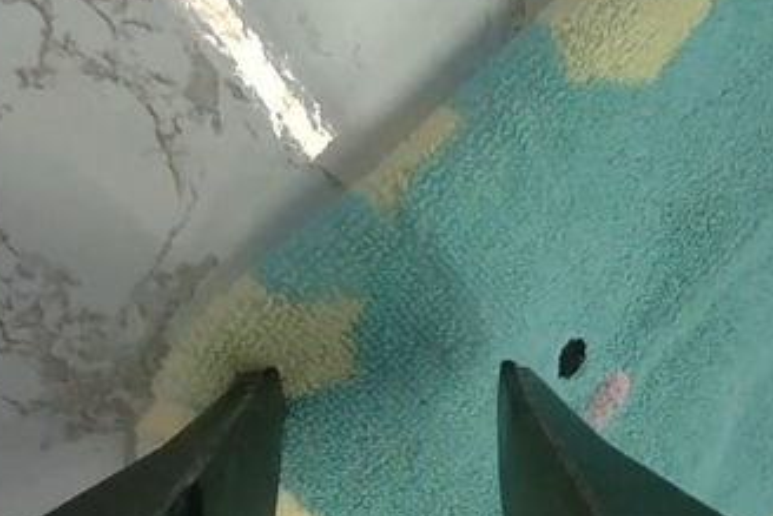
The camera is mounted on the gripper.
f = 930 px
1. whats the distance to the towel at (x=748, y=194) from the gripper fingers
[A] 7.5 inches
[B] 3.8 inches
B
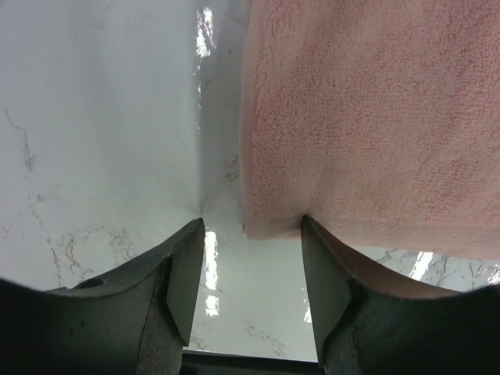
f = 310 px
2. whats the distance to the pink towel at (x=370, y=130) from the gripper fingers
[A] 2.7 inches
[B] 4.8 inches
A
